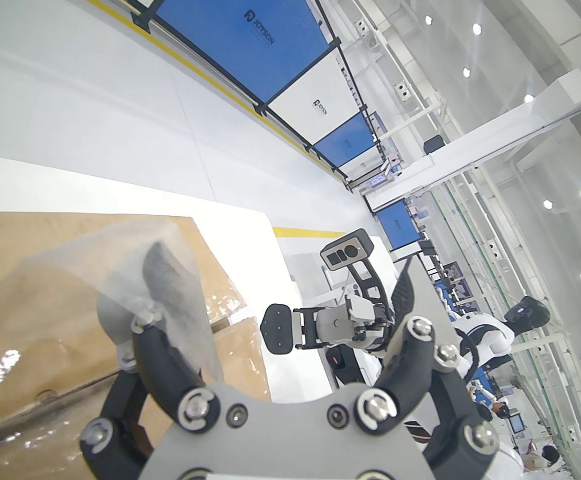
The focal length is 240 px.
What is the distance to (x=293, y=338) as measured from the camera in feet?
0.925

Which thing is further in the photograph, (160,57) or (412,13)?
(412,13)

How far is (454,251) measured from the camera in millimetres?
6163

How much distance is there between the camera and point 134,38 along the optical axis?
1.535 meters

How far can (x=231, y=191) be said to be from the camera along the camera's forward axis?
1.795 meters

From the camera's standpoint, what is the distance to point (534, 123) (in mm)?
4020

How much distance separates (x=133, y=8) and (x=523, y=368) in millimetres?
9409

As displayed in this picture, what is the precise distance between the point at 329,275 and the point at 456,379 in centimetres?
252.6

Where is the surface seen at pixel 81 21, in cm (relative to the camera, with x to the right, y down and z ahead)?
(-116.5, -121.4, 121.5)

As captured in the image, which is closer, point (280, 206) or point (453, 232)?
point (280, 206)

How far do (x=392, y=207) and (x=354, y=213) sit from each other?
1.720m

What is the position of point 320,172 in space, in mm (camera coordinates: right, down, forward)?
(497, -1126, 4037)

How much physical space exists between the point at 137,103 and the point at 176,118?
0.885 ft

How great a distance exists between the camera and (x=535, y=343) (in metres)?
5.512

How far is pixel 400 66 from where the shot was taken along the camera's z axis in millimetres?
5393

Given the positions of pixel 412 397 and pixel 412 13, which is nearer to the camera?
pixel 412 397

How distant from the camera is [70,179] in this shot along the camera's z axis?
1.075 ft

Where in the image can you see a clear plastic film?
[161, 264]
